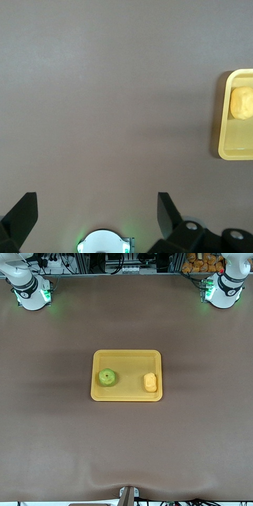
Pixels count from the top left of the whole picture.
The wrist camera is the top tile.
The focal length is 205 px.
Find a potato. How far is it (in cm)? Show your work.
Position in the image: (243, 103)
Endpoints: (241, 119), (245, 86)
Apparent span = sqrt((245 - 241)^2 + (119 - 86)^2) = 33 px
True span ≈ 8.9 cm
Depth = focal length * true span / apparent span = 205 * 8.9 / 33 = 55.3 cm
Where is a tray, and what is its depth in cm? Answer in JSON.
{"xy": [251, 147], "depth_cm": 62.2}
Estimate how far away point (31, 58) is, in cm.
58.2
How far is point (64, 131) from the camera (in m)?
0.64
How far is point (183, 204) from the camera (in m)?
0.69
